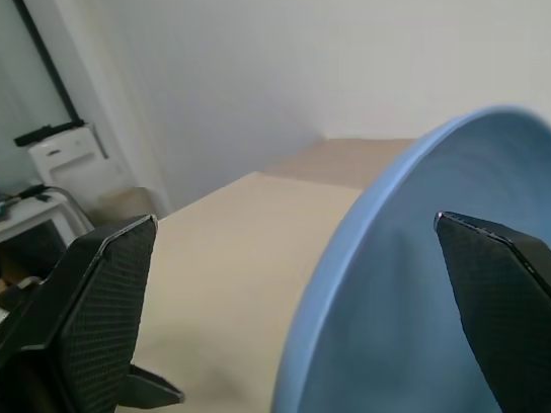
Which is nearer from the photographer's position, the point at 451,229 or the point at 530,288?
the point at 530,288

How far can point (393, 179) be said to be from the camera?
9.8 cm

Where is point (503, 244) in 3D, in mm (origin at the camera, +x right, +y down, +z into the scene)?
(42, 7, 75)

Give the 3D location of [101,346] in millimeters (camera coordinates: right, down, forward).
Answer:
(-30, 24, 67)

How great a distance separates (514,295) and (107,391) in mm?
74

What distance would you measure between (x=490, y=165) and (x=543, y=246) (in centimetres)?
7.7

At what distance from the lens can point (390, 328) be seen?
0.365 feet

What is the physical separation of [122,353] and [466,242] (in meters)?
0.076

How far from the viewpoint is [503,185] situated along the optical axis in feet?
0.494

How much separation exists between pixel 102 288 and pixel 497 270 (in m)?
0.072

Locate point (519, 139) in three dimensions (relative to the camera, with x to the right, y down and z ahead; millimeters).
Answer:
(85, -24, 142)

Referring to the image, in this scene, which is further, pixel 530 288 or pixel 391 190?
pixel 391 190

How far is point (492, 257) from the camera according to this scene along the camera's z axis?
0.078 m

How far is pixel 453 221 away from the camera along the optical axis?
3.74 inches

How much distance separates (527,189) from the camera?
0.156 m

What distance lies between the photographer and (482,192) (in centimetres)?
14.5

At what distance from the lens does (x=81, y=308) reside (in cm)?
6.0

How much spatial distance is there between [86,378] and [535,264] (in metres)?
0.076

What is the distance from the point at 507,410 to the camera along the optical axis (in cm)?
7.5

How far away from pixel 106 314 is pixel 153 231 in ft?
0.105
